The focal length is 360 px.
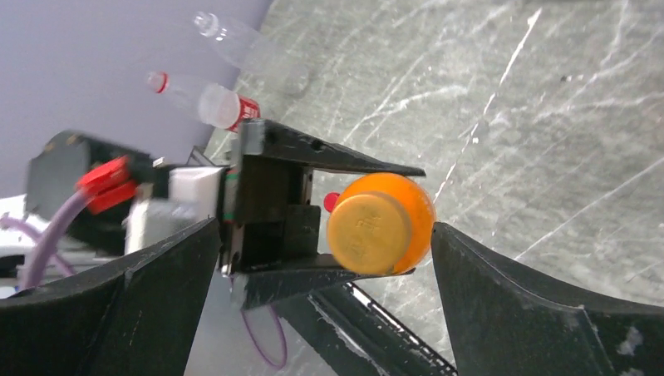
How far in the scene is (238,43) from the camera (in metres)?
0.518

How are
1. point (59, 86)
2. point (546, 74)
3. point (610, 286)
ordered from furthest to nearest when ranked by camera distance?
point (59, 86), point (546, 74), point (610, 286)

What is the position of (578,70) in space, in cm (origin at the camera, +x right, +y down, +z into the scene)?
(28.1, -13.4, 40.1)

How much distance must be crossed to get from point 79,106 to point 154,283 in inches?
25.76

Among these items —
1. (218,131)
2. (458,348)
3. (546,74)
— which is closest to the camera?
(458,348)

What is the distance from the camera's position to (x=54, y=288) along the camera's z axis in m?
0.079

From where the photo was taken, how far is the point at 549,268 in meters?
0.391

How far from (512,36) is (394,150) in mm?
209

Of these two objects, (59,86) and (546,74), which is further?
(59,86)

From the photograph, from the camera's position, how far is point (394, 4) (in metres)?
0.558

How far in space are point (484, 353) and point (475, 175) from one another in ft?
1.276

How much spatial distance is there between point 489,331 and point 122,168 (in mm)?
156

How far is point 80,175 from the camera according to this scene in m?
0.198

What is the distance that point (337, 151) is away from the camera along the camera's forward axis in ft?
0.757

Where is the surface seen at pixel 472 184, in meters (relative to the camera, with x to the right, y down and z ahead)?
(0.177, -0.005, 0.452)

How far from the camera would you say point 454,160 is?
18.49 inches

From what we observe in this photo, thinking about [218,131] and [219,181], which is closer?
[219,181]

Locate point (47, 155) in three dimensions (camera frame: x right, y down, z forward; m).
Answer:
(-0.170, -0.020, 0.215)

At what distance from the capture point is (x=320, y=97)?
2.033 feet

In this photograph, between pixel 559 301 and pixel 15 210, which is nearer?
pixel 559 301

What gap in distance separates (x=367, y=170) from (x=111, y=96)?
0.591m

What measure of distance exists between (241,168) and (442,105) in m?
0.364

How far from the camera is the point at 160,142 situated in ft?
2.418
